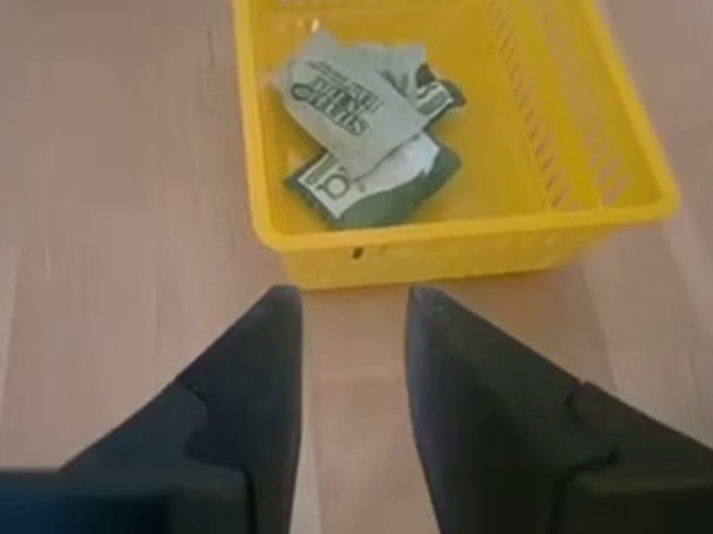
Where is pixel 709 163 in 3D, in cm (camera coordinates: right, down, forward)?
(12.8, -3.8, 28.3)

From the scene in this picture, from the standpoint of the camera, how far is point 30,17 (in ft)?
0.937

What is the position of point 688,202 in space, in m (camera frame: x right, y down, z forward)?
(0.116, -0.023, 0.274)

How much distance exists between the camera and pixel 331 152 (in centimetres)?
25.4

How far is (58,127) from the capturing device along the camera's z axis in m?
0.262

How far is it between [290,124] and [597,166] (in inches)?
4.17

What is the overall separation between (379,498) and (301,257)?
0.071 m

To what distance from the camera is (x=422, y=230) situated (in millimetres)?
194

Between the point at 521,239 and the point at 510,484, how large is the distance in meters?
0.140

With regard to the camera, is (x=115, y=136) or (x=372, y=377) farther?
(x=115, y=136)

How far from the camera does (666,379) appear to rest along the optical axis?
0.790ft

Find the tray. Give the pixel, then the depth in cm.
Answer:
(361, 129), 25.6 cm

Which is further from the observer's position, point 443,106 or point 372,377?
point 443,106

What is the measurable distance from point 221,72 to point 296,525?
16.8 centimetres

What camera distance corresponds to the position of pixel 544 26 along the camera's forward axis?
0.849 feet

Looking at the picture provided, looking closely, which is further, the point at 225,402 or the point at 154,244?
the point at 154,244

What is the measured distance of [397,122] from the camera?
0.844 feet

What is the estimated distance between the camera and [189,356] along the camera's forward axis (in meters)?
0.227
